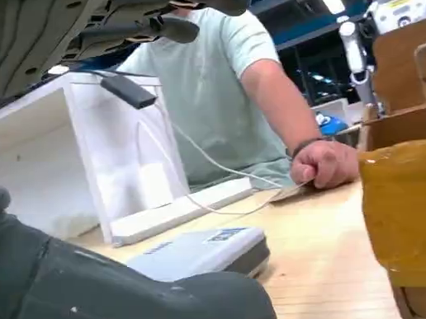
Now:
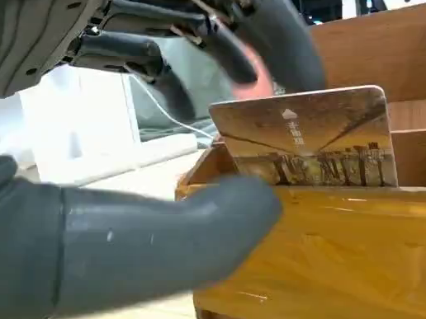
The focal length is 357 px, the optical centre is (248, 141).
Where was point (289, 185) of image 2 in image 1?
out of view
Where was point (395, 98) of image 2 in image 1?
out of view
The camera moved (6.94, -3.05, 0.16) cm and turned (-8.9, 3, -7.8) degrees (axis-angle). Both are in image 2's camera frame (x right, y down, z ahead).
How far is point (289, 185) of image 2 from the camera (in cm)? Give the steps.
Same point in image 1: out of view, so can't triangulate
Depth by eye ≈ 13.3 cm
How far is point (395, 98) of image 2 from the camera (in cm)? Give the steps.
Same point in image 1: out of view, so can't triangulate
Depth by eye ≈ 26.8 cm
